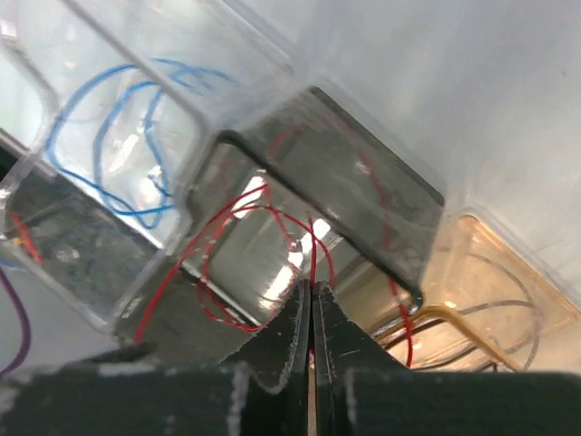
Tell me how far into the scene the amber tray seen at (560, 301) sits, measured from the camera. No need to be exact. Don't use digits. seven inches
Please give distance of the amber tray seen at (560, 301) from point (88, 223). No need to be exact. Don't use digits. eleven inches
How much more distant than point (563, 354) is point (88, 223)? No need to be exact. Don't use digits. five inches
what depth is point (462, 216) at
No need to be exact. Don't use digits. seven inches
